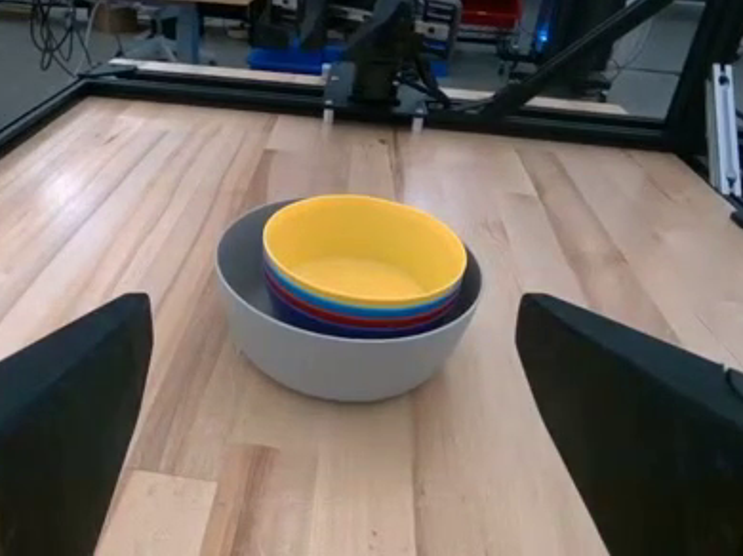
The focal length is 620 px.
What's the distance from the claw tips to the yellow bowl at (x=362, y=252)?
I estimate 30.3 centimeters.
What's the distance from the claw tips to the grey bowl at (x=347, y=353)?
I estimate 21.5 centimeters.
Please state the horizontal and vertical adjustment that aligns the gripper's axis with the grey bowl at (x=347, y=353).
You'd move 2.2 centimeters right and 11.8 centimeters down.
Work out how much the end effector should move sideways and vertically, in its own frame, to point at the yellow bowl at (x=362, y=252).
Move 4.2 centimeters right and 10.5 centimeters down.
